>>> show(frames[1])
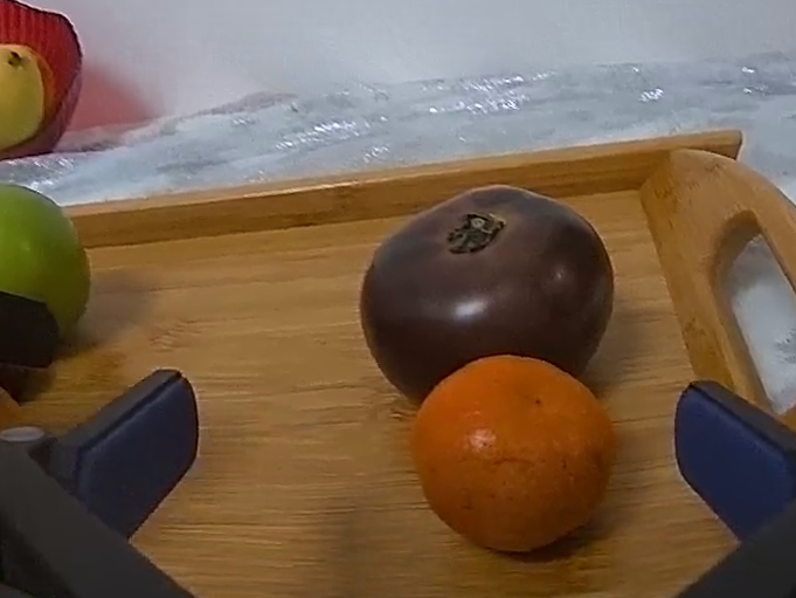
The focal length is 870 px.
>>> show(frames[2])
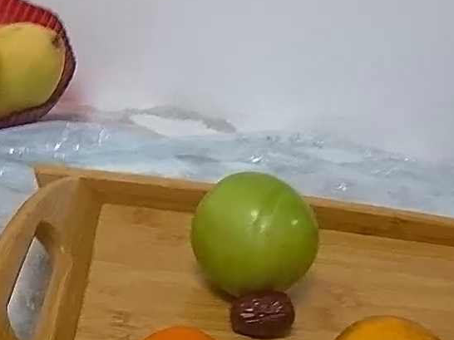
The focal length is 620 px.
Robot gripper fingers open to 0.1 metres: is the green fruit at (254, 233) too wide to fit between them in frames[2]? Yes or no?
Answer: No.
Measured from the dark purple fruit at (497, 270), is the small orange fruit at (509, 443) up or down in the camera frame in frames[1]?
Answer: Down.
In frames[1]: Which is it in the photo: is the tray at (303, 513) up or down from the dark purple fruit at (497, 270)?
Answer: Down.
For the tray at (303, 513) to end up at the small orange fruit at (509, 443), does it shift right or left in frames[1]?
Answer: Right.
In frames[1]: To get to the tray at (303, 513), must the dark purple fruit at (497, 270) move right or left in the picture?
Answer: Left.
